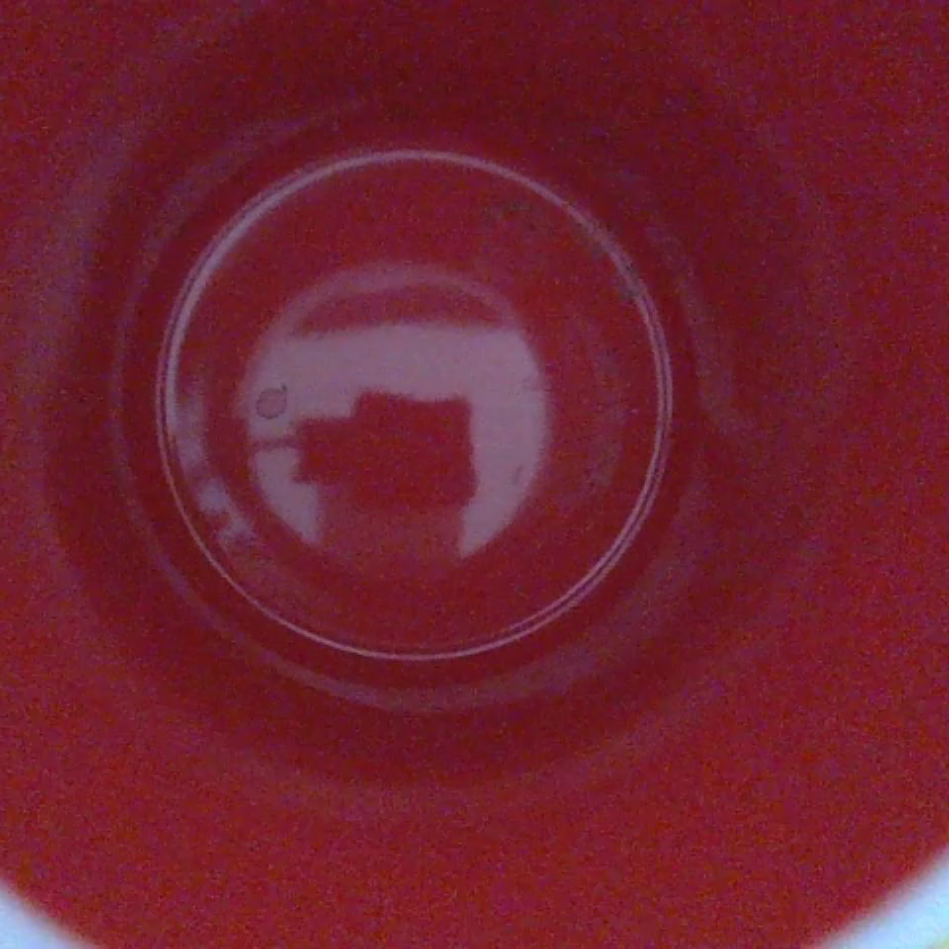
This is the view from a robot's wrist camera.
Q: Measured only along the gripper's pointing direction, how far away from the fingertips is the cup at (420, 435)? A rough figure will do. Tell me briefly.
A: The approach depth from the fingertips to the cup at (420, 435) is about 3 centimeters.
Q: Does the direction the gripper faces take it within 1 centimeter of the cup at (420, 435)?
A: Nope
